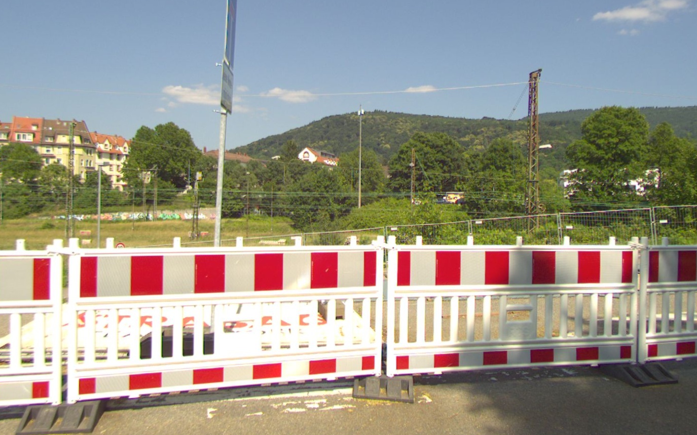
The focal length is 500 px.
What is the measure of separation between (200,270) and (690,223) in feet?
79.2

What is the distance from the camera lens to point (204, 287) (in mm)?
21588

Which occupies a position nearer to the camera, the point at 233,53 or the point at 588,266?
the point at 233,53

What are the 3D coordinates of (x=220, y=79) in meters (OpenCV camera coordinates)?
(-1.04, -1.07, 3.95)

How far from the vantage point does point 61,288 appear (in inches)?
1006

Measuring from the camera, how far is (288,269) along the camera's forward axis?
2491 centimetres

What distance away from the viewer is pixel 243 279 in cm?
2363

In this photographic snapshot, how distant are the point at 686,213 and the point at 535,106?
12064 mm

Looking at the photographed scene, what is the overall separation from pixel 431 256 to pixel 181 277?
41.4 ft

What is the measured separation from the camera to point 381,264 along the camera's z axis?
24447mm

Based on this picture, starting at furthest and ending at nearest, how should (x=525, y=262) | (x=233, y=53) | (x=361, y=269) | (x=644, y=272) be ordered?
1. (x=361, y=269)
2. (x=525, y=262)
3. (x=644, y=272)
4. (x=233, y=53)

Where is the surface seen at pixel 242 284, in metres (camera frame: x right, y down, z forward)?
(-4.61, 2.78, 21.61)

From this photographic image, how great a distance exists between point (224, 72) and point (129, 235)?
254 feet

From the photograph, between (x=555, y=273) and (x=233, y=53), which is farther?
(x=555, y=273)

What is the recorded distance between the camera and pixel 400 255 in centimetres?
2583

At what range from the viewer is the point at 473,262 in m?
24.0

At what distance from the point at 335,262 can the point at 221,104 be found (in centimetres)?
2244

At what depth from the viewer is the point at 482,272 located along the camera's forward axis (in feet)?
65.2

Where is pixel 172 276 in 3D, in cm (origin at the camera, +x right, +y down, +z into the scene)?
(-900, 290, 2521)

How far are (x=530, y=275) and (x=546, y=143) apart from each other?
700 inches

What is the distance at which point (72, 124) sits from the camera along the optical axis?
213 feet

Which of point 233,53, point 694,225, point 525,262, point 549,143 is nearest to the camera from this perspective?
point 233,53

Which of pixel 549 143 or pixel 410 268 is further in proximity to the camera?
pixel 549 143
